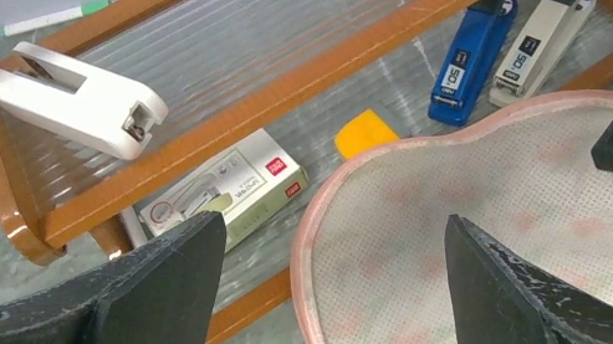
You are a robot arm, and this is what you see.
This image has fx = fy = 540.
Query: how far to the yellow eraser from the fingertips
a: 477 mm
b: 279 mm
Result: b: 279 mm
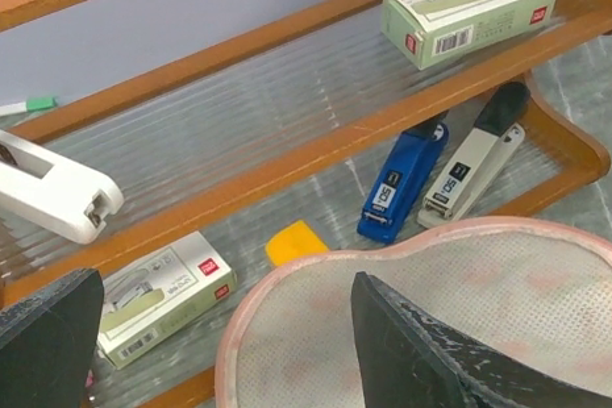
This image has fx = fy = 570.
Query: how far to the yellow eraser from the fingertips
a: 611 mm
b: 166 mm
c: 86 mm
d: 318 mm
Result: d: 318 mm
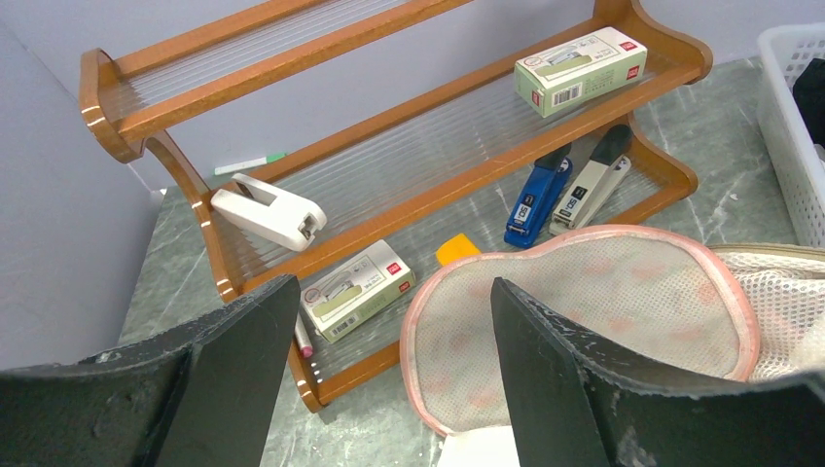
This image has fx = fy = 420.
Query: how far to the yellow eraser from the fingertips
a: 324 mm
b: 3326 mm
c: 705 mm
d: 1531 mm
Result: a: 324 mm
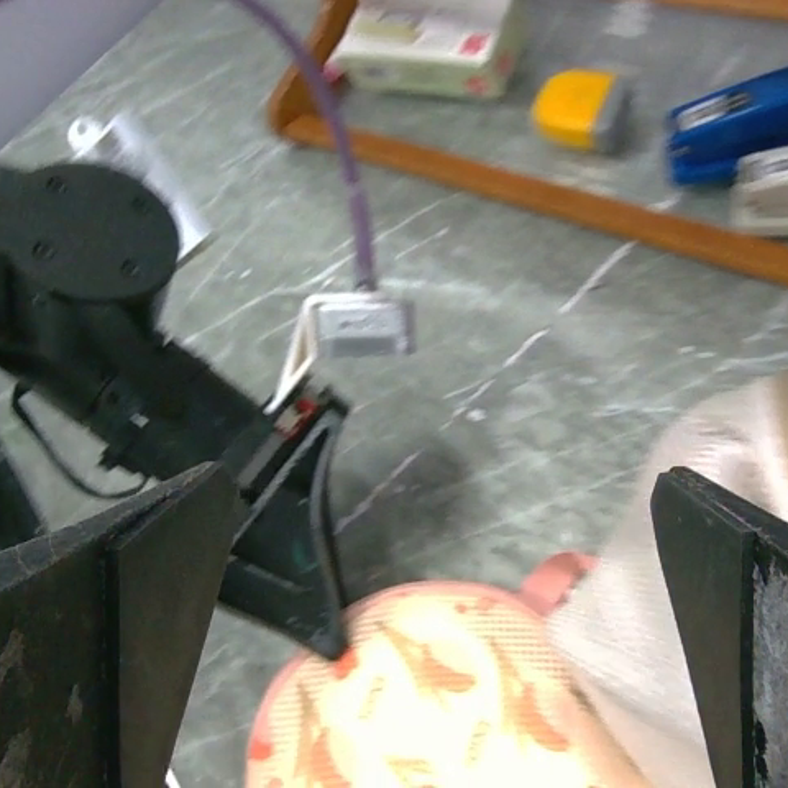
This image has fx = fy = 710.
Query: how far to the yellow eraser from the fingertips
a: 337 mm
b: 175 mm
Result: a: 337 mm
